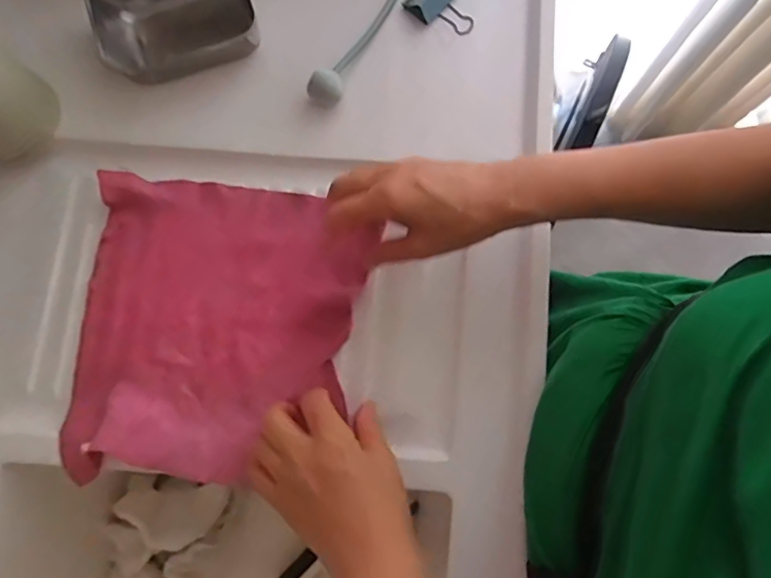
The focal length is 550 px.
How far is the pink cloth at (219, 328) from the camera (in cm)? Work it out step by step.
Opposite edges: (68, 473), (375, 230)
Physical span ~ 33.1 cm
Apparent span = sqrt((375 - 68)**2 + (473 - 230)**2) = 392 px
Distance from the camera = focal length * physical span / apparent span = 550 * 33.1 / 392 = 46.4 cm
